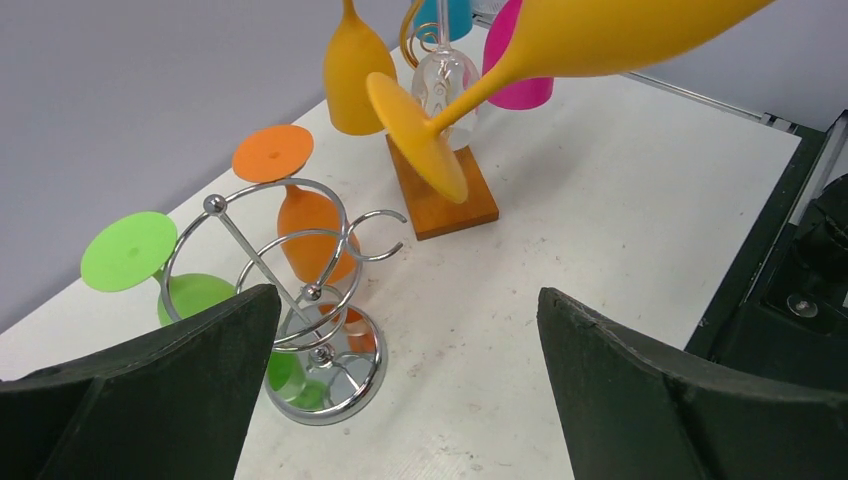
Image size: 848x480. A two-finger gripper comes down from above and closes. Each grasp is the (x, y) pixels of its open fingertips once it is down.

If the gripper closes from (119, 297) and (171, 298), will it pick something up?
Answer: No

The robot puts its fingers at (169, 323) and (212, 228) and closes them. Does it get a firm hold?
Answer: Yes

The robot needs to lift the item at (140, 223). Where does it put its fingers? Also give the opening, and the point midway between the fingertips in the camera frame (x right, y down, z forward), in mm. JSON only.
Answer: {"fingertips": [[131, 318], [180, 227]], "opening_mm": 88, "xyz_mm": [-222, 21, 360]}

